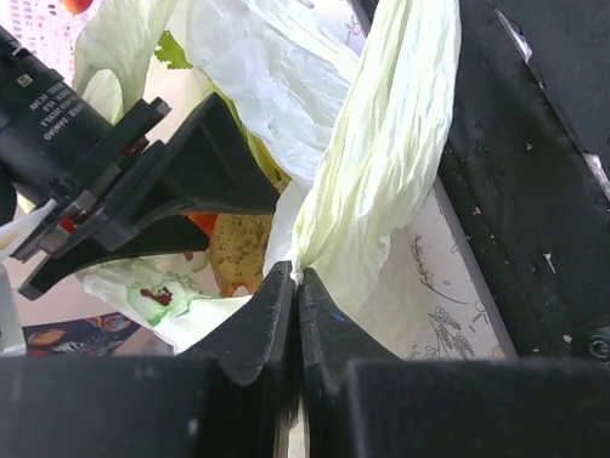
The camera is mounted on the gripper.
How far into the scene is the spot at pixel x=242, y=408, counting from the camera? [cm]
4.6 centimeters
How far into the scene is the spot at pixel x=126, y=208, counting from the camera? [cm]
19.3 centimeters
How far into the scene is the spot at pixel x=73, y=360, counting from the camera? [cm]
3.4 centimeters
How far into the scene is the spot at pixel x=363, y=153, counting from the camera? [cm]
15.6 centimeters
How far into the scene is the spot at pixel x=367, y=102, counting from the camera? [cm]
15.8 centimeters
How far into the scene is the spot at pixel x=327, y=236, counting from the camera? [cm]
15.1 centimeters
